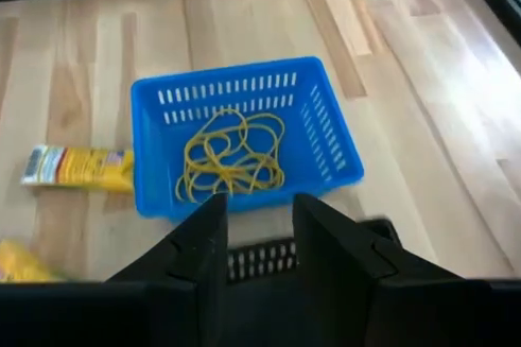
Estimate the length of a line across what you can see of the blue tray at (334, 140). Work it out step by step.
Real size ≈ 15.3 cm
Edge pixels: (132, 153), (346, 124)
Apparent size = √((346 - 132)² + (153 - 124)²) = 216 px
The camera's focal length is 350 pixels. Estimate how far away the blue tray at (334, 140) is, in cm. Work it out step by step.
Depth = focal length × real size / apparent size = 350 × 15.3 / 216 = 24.8 cm
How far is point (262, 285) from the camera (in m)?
0.247
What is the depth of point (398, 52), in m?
0.360
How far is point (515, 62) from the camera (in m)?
0.352
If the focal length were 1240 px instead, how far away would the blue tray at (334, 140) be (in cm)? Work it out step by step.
Depth = focal length × real size / apparent size = 1240 × 15.3 / 216 = 87.8 cm
